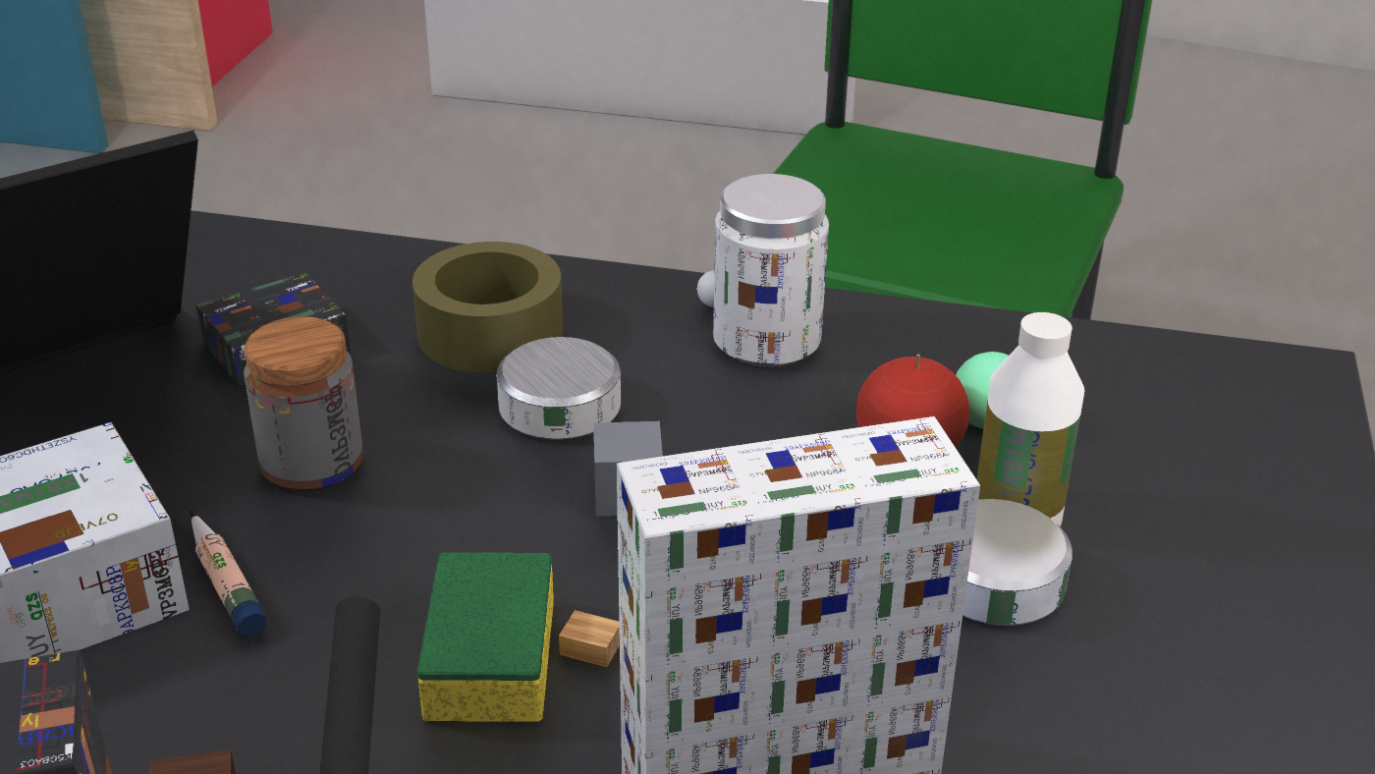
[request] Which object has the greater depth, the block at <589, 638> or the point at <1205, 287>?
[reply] the point at <1205, 287>
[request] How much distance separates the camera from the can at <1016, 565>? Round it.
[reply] around 98 centimeters
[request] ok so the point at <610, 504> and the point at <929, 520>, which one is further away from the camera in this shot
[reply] the point at <610, 504>
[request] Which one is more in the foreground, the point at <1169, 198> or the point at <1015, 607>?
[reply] the point at <1015, 607>
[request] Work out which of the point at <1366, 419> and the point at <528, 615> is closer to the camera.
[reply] the point at <528, 615>
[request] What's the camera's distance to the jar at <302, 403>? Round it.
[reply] around 104 centimeters
